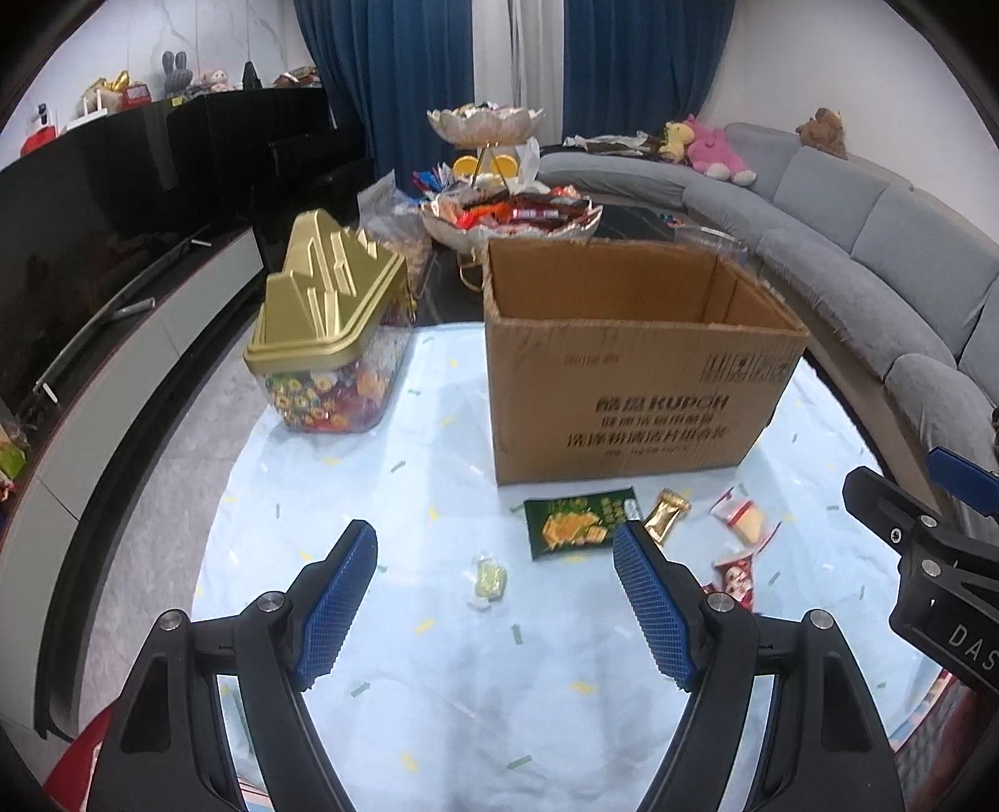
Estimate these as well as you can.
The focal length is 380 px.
In camera depth, does carrying the gold lid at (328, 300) to the light blue cloth at (452, 703) take it farther from the lens or closer to the lens?
A. farther
B. closer
Answer: B.
The green cracker packet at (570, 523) is fixed in place; which horizontal direction should the gold lid be shifted to reach it?
A. left
B. right
Answer: B.
In the image, does the green cracker packet appear up or down from the gold lid?
A. up
B. down
Answer: B.
Relative to the green cracker packet at (570, 523), where is the light blue cloth at (452, 703) along the camera's left/right, up/down and forward/back axes?
A. right 81 millimetres / down 103 millimetres / back 77 millimetres
B. left 81 millimetres / down 103 millimetres / back 77 millimetres
C. right 81 millimetres / up 103 millimetres / back 77 millimetres
D. left 81 millimetres / up 103 millimetres / back 77 millimetres
Answer: B.
